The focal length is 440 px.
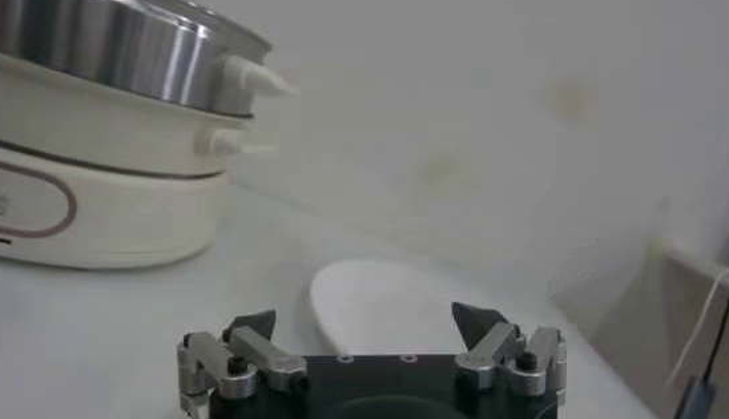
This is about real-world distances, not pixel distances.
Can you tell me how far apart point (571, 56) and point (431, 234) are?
0.346m

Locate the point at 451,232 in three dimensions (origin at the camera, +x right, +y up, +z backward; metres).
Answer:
(0.143, -0.037, -0.735)

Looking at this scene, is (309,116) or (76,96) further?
(309,116)

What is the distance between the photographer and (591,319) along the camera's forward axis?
2.487 ft

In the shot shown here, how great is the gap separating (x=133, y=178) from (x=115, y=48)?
93 mm

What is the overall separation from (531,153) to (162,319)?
0.592 metres

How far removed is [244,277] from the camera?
0.433 m

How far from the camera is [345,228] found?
724 millimetres

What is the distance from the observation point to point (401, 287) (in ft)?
1.672

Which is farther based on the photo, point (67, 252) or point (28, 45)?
point (67, 252)

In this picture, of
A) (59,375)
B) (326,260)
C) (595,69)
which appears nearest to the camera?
(59,375)

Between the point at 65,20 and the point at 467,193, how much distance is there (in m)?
0.582

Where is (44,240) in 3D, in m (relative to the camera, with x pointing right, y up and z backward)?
(-0.231, -0.022, -0.307)

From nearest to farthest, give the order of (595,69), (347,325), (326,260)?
(347,325)
(326,260)
(595,69)

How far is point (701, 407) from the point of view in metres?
0.531

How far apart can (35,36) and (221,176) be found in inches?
7.46

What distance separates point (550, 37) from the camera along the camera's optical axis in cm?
67.5

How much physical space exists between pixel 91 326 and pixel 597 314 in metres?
0.751

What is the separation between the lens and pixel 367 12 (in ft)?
2.227

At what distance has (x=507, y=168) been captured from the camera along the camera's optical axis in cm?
71.3

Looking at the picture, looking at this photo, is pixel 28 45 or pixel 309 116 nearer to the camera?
pixel 28 45

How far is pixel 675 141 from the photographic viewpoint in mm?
701

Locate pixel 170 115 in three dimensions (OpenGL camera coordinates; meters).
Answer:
(-0.145, 0.071, -0.324)
